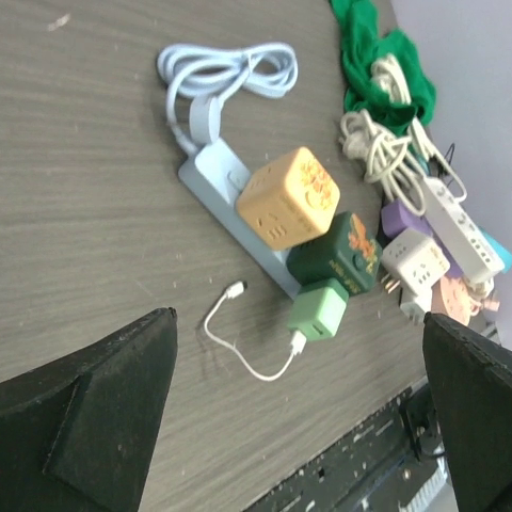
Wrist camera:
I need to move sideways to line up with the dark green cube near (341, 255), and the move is 3.1 cm to the right.
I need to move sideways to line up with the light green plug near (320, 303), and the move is 1.4 cm to the right.
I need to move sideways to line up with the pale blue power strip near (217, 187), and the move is 6.7 cm to the left.
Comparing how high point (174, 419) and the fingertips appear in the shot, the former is lower.
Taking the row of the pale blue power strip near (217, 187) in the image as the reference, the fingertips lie below it.
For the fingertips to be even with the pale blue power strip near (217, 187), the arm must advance 19.4 cm.
